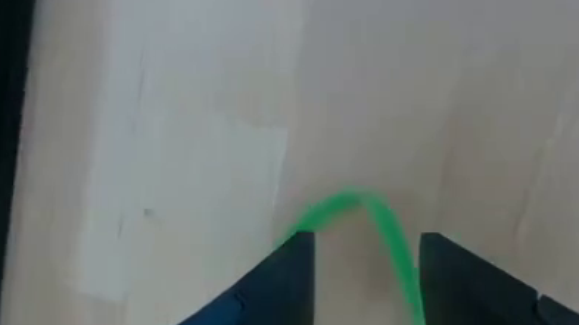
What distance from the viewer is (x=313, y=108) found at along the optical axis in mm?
137

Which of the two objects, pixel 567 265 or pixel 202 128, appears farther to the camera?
pixel 202 128

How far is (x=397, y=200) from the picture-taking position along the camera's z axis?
0.128m

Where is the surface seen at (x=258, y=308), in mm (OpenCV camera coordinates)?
(-4, 21, 70)

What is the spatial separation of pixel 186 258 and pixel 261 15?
0.078 m

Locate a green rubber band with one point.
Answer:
[367, 290]

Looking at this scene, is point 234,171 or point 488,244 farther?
point 234,171

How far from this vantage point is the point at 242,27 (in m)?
0.144

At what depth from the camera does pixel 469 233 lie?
12.2 centimetres

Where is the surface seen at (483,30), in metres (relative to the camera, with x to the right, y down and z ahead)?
(0.050, -0.034, 0.120)

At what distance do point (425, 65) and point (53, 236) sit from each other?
5.35 inches

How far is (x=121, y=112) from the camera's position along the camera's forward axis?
0.160 metres

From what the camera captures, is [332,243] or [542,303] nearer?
[542,303]

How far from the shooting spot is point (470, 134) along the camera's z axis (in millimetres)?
122

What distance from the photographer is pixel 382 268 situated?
130 mm

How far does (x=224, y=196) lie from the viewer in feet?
0.482

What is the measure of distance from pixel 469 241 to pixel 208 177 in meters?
0.079

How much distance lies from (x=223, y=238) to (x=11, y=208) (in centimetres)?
8.5
